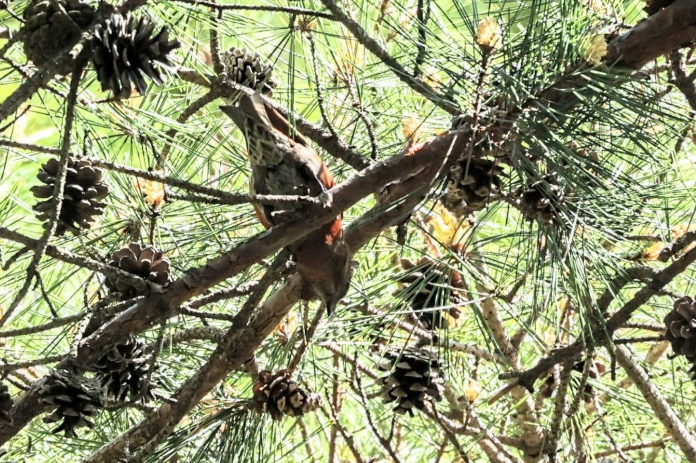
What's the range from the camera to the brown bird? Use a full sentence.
Judging by eye, the brown bird is 827 millimetres from the camera.

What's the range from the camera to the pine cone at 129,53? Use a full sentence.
Judging by eye, the pine cone at 129,53 is 741 millimetres from the camera.

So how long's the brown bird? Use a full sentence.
The physical length of the brown bird comes to roughly 149 millimetres.

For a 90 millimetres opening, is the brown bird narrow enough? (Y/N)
Y.

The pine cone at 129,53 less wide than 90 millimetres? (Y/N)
Y.

